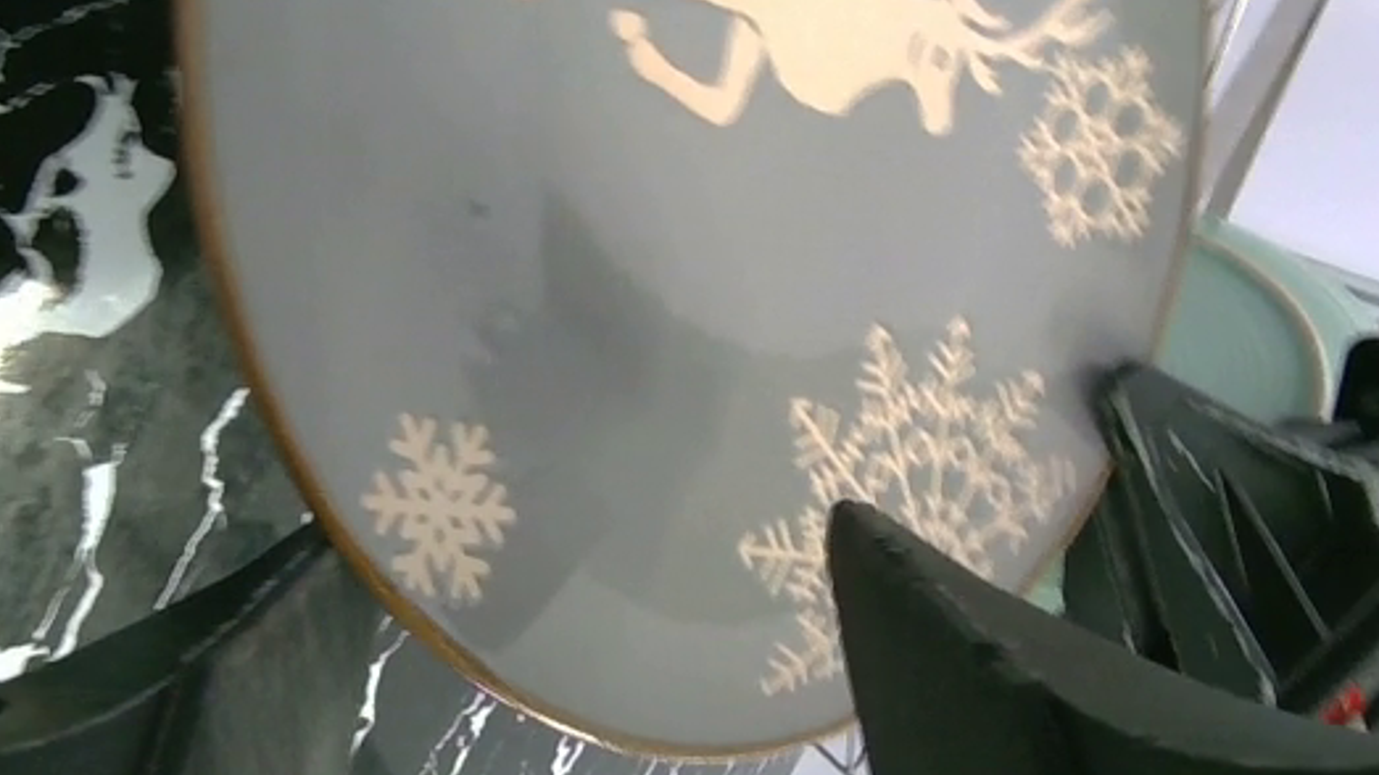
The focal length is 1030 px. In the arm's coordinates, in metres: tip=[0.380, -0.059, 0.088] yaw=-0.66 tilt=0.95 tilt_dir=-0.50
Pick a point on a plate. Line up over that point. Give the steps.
Plate: at (689, 114)
Where the gripper would land: (607, 505)
Error right in the image: about 0.040 m
Error up in the image: about 0.041 m
Image right, in the arm's axes = (cos(yaw), sin(yaw)) = (cos(-0.66), sin(-0.66)) = (0.790, -0.613)
Image up, in the arm's axes = (-sin(yaw), cos(yaw)) = (0.613, 0.790)
Move = error right * image right + error up * image up = 0.040 * (0.790, -0.613) + 0.041 * (0.613, 0.790) = (0.057, 0.008) m
New position = tip + move = (0.380, -0.059) + (0.057, 0.008) = (0.437, -0.051) m
Length of the move = sqrt(0.057^2 + 0.008^2) = 0.058 m
Lined up to begin with (within 0.02 m)? 0.058 >= 0.02, so no
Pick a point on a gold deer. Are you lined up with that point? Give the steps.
Gold deer: at (842, 35)
Where the gripper would land: (607, 505)
Error right in the image: about 0.072 m
Error up in the image: about 0.044 m
Image right, in the arm's axes = (cos(yaw), sin(yaw)) = (cos(-0.66), sin(-0.66)) = (0.790, -0.613)
Image up, in the arm's axes = (-sin(yaw), cos(yaw)) = (0.613, 0.790)
Move = error right * image right + error up * image up = 0.072 * (0.790, -0.613) + 0.044 * (0.613, 0.790) = (0.084, -0.009) m
New position = tip + move = (0.380, -0.059) + (0.084, -0.009) = (0.464, -0.068) m
Length of the move = sqrt(0.084^2 + (-0.009)^2) = 0.084 m
Lined up (within 0.02 m)? 0.084 >= 0.02, so no
